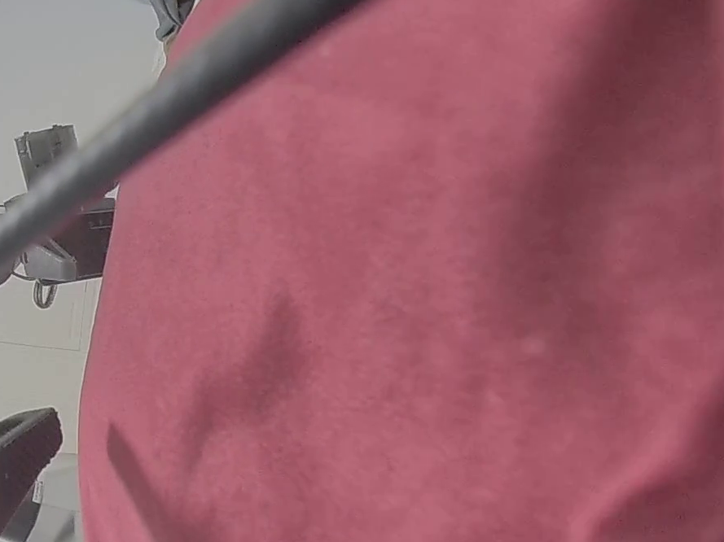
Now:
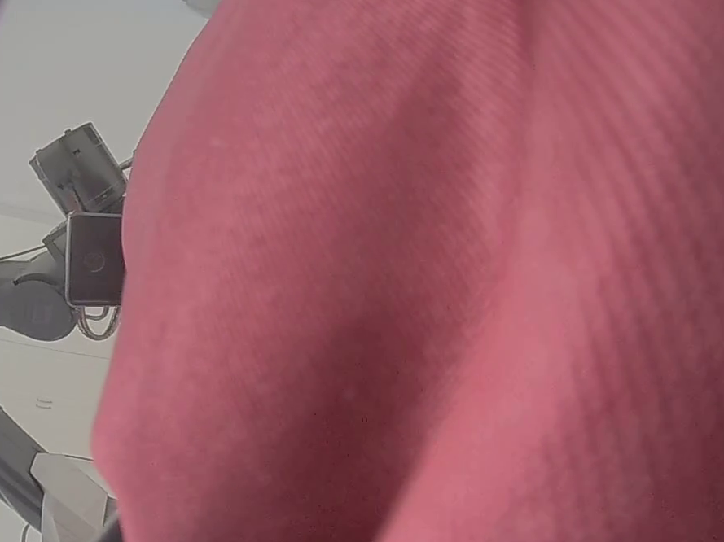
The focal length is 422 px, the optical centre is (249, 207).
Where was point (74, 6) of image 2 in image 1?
out of view
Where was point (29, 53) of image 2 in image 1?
out of view
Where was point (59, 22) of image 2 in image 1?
out of view
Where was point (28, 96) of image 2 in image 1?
out of view
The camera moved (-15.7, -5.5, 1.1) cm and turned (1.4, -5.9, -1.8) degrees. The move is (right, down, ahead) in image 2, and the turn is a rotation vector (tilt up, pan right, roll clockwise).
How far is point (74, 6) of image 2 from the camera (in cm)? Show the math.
In image 1: out of view, so can't triangulate
Depth by eye ~ 273.9 cm
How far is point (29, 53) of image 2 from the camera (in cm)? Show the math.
In image 1: out of view, so can't triangulate
Depth by eye ~ 267.1 cm
